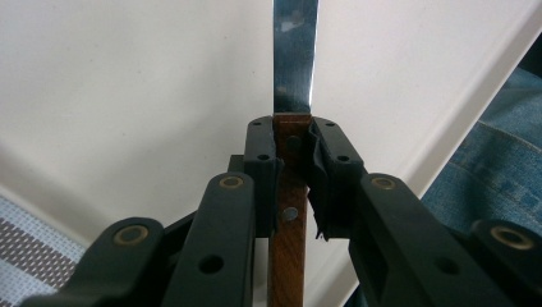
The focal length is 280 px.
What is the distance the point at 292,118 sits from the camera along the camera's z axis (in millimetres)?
101

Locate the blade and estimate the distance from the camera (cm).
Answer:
(294, 58), 9.6 cm

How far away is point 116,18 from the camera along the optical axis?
10.3 centimetres

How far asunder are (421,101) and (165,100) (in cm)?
14.8

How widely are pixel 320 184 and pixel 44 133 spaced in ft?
0.320

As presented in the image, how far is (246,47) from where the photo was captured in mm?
123

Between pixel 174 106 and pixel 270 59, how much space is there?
49 millimetres

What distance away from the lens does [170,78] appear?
112 millimetres

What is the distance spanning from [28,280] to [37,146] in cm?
5.1

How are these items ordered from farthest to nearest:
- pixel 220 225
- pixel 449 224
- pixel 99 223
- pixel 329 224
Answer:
1. pixel 449 224
2. pixel 99 223
3. pixel 329 224
4. pixel 220 225

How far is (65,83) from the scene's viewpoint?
0.322 ft

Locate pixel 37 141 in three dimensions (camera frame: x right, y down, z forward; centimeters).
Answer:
(-8.2, -0.4, 9.7)

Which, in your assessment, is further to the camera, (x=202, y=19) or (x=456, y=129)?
(x=456, y=129)

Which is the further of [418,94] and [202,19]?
[418,94]

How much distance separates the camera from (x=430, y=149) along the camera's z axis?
0.176 meters

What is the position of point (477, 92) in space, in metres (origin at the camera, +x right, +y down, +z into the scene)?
(0.140, -0.041, 0.186)

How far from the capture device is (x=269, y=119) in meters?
0.106

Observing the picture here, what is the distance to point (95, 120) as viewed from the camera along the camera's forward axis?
0.103 meters
